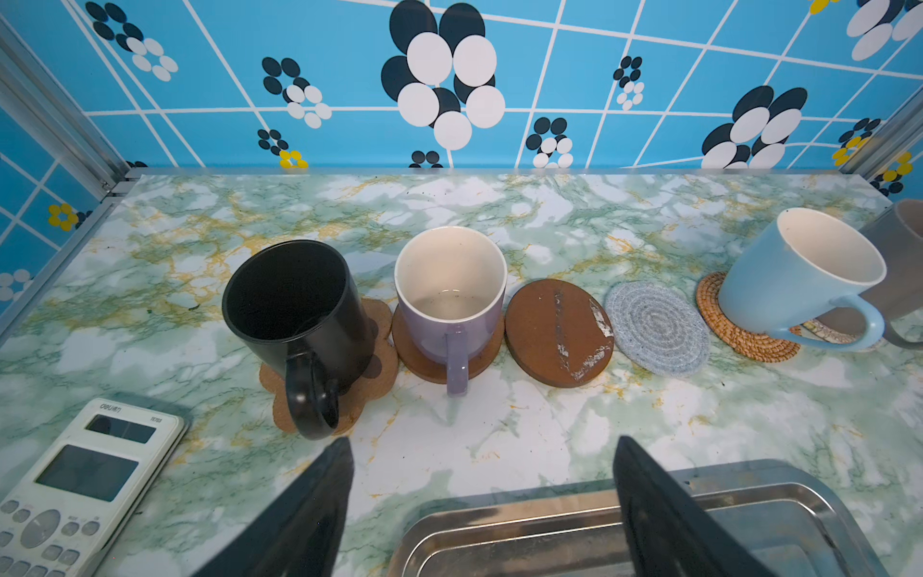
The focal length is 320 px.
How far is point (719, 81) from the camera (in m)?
0.462
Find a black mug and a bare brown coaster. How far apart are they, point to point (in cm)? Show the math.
Black mug: at (293, 309), depth ~ 27.7 cm
Bare brown coaster: at (559, 327), depth ~ 32.4 cm
Difference across the image ~ 24.1 cm
Depth difference = 32.4 - 27.7 = 4.7 cm
Distance = sqrt(difference across the image**2 + depth difference**2) = sqrt(24.1**2 + 4.7**2) = 24.6 cm
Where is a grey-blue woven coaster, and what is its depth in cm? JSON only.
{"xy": [658, 327], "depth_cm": 33.8}
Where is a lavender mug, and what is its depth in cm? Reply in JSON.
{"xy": [450, 269], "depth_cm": 30.4}
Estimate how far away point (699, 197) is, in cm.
47.9
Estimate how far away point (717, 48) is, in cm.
43.1
